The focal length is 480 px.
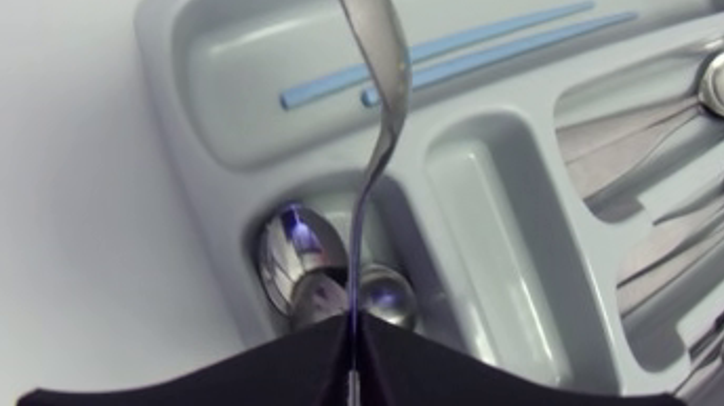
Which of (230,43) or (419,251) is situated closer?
(419,251)

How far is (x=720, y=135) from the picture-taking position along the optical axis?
0.22 m

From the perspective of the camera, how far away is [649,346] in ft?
0.57

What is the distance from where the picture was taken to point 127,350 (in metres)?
0.17

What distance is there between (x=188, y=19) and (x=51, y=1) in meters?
0.09

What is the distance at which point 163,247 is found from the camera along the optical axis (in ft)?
0.58

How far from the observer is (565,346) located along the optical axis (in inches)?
7.18

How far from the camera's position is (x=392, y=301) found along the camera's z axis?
17.1 cm

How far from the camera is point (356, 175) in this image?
0.529 ft

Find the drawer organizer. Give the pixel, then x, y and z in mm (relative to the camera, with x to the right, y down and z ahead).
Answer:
(179,34), at (-69, -64, 165)

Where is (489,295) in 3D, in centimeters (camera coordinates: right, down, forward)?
(5.1, 3.7, 18.6)

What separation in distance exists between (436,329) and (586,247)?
6.3 cm

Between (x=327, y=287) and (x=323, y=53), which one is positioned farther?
(x=323, y=53)

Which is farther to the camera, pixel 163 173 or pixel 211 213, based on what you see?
pixel 163 173

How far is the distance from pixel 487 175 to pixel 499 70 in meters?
0.06

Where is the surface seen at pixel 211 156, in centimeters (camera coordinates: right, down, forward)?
(-5.1, -1.6, 15.5)

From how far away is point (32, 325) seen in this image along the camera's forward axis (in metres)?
0.16

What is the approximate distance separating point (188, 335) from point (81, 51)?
134mm
